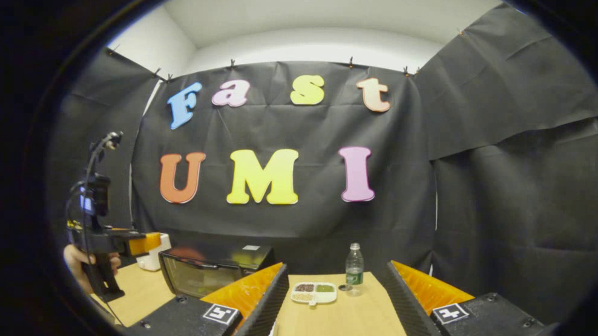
Comparing the spot at pixel 204,153 and the spot at pixel 235,254, the smaller distance from the camera belongs to the spot at pixel 235,254.
In the real scene, the spot at pixel 212,278 and the spot at pixel 204,153 are separated by 72 centimeters, point to point.
From the viewpoint of this photo, the spot at pixel 181,258 is 45 centimeters away.
From the camera's viewpoint, the farther of the spot at pixel 184,105 and the spot at pixel 212,278 is the spot at pixel 184,105.
